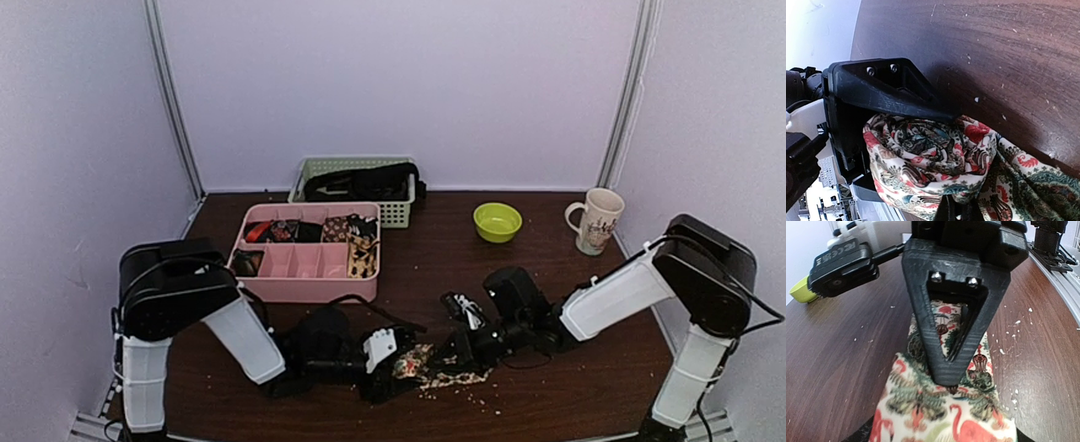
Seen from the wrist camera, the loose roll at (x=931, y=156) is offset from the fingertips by 0.014 m to the left.
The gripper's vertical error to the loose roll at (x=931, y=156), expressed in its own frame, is 0.023 m up.
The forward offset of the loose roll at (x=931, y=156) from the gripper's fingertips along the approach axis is 0.011 m.
